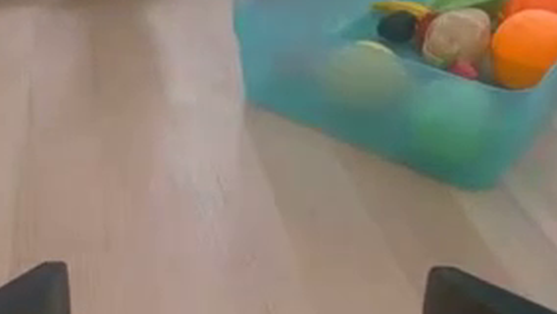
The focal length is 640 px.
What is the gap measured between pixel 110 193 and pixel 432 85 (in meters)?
0.181

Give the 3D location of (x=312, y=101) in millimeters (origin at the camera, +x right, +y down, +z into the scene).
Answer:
(19, -34, 399)

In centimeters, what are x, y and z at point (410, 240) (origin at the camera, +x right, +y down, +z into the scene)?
(6.6, 4.3, 33.2)

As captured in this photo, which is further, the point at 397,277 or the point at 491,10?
the point at 491,10

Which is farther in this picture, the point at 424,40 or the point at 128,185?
the point at 424,40

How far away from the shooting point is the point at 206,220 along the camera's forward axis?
33.4 centimetres

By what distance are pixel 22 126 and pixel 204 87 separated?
0.417 ft

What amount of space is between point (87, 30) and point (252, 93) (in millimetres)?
175

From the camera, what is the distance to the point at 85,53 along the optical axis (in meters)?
0.479

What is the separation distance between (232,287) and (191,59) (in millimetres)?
229

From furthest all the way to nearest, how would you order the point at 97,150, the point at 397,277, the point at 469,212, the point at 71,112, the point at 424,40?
the point at 424,40 > the point at 71,112 > the point at 97,150 > the point at 469,212 > the point at 397,277

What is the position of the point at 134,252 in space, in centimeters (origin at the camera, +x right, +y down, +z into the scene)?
(-7.3, 4.8, 31.1)

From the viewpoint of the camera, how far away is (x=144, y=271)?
0.300 metres

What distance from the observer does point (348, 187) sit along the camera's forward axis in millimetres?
364

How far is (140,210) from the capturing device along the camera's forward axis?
0.337m

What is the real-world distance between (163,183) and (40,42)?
21.2cm

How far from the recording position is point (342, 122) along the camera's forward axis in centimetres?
39.3

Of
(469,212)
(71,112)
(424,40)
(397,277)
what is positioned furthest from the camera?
(424,40)

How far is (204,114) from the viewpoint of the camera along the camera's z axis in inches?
16.42

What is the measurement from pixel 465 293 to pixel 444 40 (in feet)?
1.254

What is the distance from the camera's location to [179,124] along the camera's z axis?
0.407m

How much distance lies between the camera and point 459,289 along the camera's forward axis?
101mm

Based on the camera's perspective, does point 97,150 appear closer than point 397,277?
No
